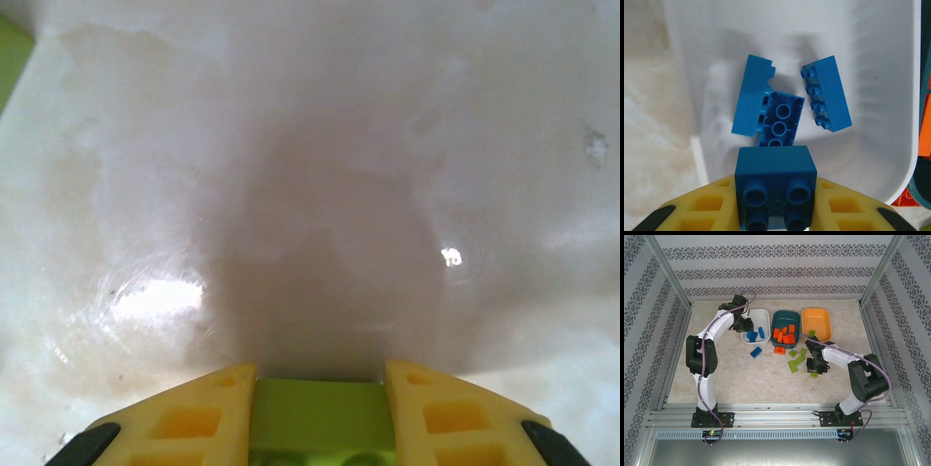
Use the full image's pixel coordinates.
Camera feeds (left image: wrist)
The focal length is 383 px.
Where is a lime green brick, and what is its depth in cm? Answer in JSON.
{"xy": [322, 408], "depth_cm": 8.2}
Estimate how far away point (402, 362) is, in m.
0.09
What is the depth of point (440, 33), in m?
0.07
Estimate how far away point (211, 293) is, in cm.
8.8
